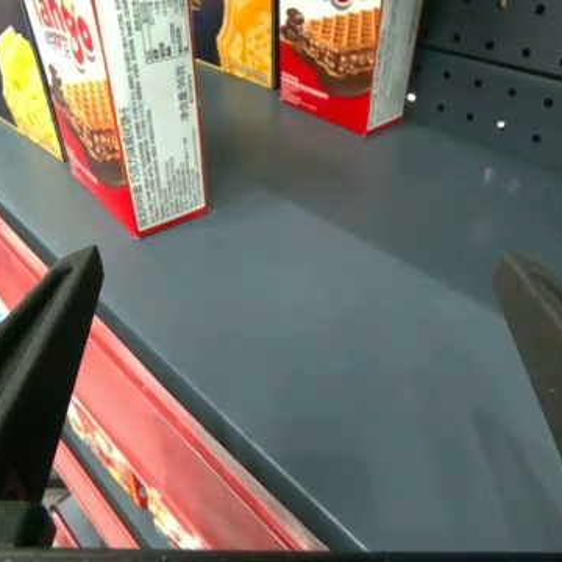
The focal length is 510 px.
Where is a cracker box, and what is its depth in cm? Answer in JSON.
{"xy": [348, 38], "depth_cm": 38.5}
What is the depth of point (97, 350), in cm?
25.4
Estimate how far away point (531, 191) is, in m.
0.343
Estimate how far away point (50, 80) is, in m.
0.309
